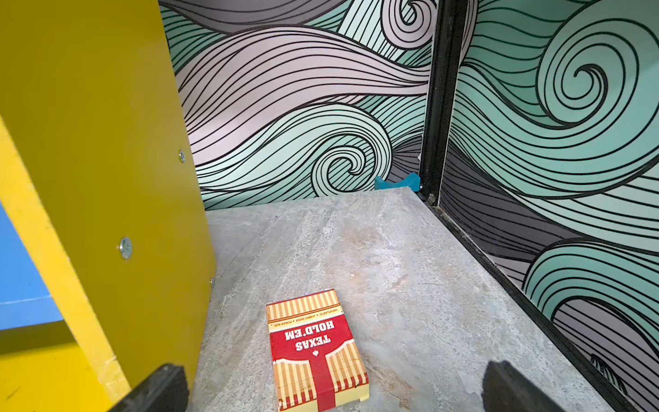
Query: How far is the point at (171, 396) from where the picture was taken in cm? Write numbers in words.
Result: Nine centimetres
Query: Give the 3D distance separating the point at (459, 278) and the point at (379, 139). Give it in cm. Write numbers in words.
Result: Twenty-seven centimetres
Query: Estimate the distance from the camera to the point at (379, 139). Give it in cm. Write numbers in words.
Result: Fifty-two centimetres
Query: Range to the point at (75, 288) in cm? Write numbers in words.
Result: Twelve centimetres
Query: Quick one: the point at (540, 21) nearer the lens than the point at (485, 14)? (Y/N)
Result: Y
